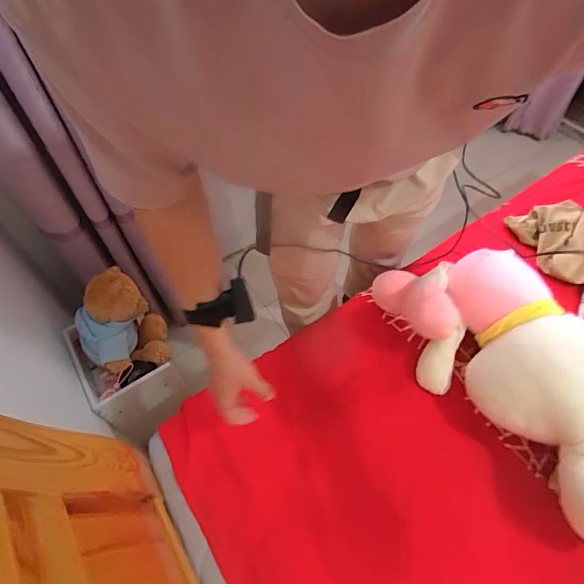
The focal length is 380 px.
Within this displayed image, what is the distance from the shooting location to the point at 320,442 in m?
0.757

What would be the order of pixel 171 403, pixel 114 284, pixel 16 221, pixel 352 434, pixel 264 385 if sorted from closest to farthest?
1. pixel 264 385
2. pixel 352 434
3. pixel 114 284
4. pixel 16 221
5. pixel 171 403

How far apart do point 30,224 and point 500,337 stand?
4.199 feet

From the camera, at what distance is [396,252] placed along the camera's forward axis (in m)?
1.004

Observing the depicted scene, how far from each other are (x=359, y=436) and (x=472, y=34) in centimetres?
71.2

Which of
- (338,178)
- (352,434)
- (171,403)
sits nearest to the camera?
(338,178)

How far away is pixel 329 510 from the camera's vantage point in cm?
68.6

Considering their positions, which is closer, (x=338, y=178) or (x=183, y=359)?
(x=338, y=178)

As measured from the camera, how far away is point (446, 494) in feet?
2.344

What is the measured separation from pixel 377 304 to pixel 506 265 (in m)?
0.299

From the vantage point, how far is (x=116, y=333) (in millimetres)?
951

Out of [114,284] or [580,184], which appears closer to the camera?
[114,284]

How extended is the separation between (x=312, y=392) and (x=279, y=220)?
0.383 meters

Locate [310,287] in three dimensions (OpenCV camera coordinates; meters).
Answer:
(0.044, -0.011, 0.875)

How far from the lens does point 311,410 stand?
79.6cm

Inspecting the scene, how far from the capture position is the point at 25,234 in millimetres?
1089

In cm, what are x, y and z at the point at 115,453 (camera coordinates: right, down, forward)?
(-27.5, 25.0, 58.5)

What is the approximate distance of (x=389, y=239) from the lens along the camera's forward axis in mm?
983

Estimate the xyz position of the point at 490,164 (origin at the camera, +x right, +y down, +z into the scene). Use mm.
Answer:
(1176, -759, 2230)

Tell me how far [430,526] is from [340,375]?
326mm

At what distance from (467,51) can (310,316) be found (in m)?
0.789

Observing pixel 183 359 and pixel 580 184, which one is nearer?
pixel 580 184

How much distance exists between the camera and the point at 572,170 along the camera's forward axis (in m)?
1.271
